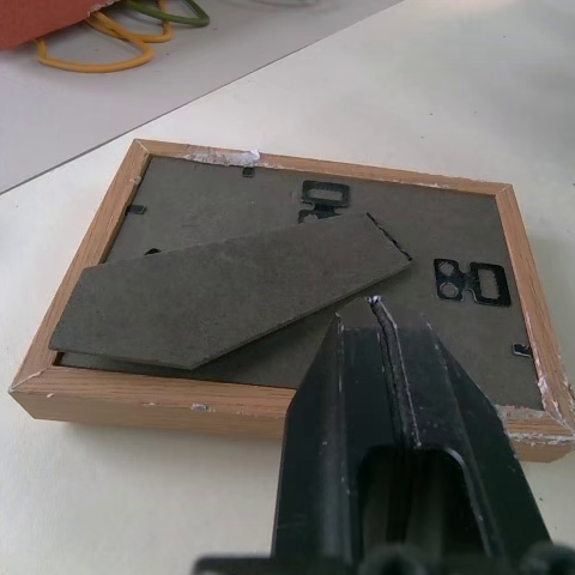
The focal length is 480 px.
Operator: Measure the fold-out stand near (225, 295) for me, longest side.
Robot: 0.12 metres
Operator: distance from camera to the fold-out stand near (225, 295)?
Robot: 0.15 metres
